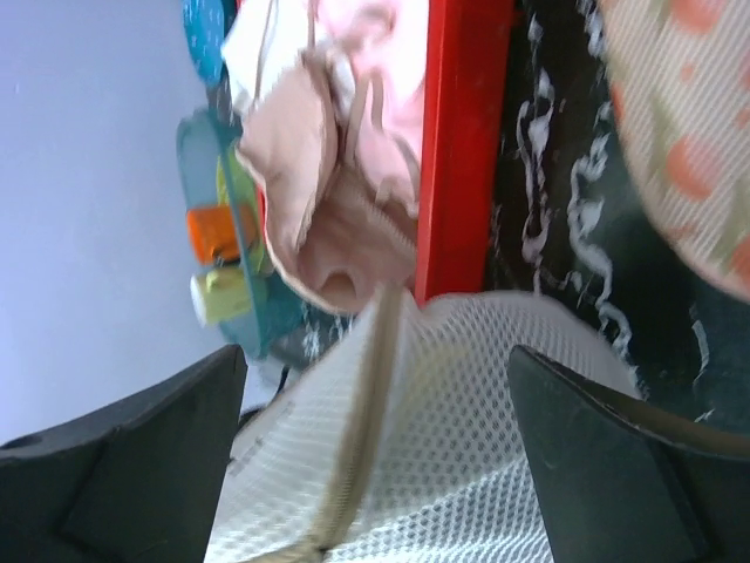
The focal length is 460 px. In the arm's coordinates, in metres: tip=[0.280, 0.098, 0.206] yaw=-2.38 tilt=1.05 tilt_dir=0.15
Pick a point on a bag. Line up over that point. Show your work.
Bag: pixel (389, 458)
Going straight down, the gripper lands at: (658, 251)
Offset right in the picture ≈ 0.011 m (as if seen from straight overhead; perspective puts the point's pixel left of the landing spot)
Offset up in the picture ≈ -0.037 m
Picture right, in the arm's axes = (cos(yaw), sin(yaw)) = (cos(-2.38), sin(-2.38)) = (-0.724, -0.690)
Picture up, in the arm's axes = (-sin(yaw), cos(yaw)) = (0.690, -0.724)
Move = offset right * picture right + offset up * picture up = 0.011 * (-0.724, -0.690) + (-0.037) * (0.690, -0.724) = (-0.033, 0.019) m
Goal = tip + move = (0.280, 0.098) + (-0.033, 0.019) = (0.247, 0.117) m
Distance to move = sqrt((-0.033)^2 + 0.019^2) = 0.038 m
Lined up already (within 0.02 m)? 0.038 >= 0.02, so no
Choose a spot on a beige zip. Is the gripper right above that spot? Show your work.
Beige zip: pixel (349, 480)
Going straight down, the gripper lands at: (658, 251)
Offset right in the picture ≈ 0.011 m (as if seen from straight overhead; perspective puts the point's pixel left of the landing spot)
Offset up in the picture ≈ -0.037 m
Picture right, in the arm's axes = (cos(yaw), sin(yaw)) = (cos(-2.38), sin(-2.38)) = (-0.724, -0.690)
Picture up, in the arm's axes = (-sin(yaw), cos(yaw)) = (0.690, -0.724)
Move = offset right * picture right + offset up * picture up = 0.011 * (-0.724, -0.690) + (-0.037) * (0.690, -0.724) = (-0.033, 0.019) m
Goal = tip + move = (0.280, 0.098) + (-0.033, 0.019) = (0.247, 0.117) m
Distance to move = sqrt((-0.033)^2 + 0.019^2) = 0.038 m
Lined up (within 0.02 m)? 0.038 >= 0.02, so no
